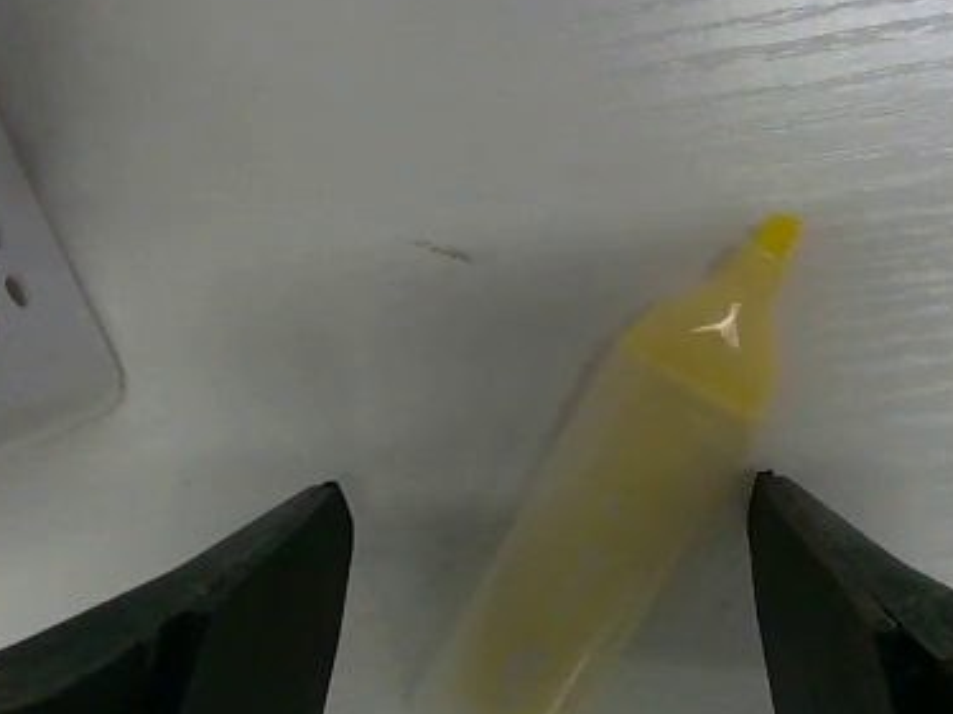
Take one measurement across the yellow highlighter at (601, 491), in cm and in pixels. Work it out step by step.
Physical size: about 2.5 cm
Edges: (548, 458), (686, 545)
Size in pixels = sqrt((686 - 548)^2 + (545 - 458)^2) = 163 px
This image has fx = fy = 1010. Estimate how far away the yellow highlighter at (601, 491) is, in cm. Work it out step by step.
Depth = focal length * physical size / size in pixels = 1010 * 2.5 / 163 = 15.5 cm
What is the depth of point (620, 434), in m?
0.149
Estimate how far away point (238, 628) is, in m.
0.101
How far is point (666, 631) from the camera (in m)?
0.159
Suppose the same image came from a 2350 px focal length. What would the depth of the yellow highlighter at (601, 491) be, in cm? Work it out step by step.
Depth = focal length * physical size / size in pixels = 2350 * 2.5 / 163 = 36.0 cm
